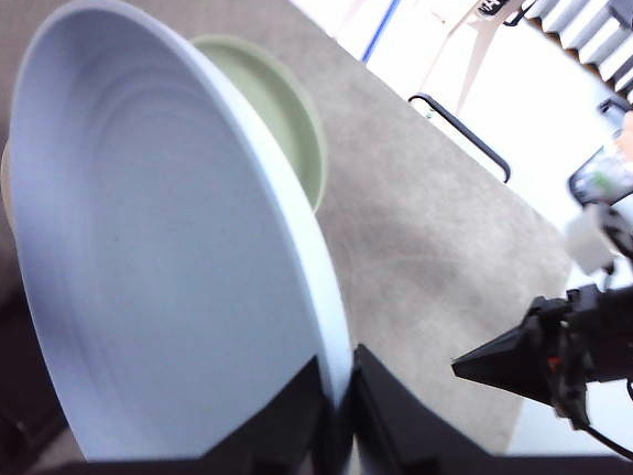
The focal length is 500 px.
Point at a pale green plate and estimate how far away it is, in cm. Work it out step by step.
Position in the image: (263, 79)
Endpoints: (227, 36), (325, 172)
Size in the image = sqrt((325 - 227)^2 + (172 - 36)^2) = 168 px
True size ≈ 14.9 cm
Depth = focal length * true size / size in the image = 500 * 14.9 / 168 = 44.3 cm
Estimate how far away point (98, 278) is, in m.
0.22
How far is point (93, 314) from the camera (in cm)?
22.0
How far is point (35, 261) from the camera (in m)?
0.22
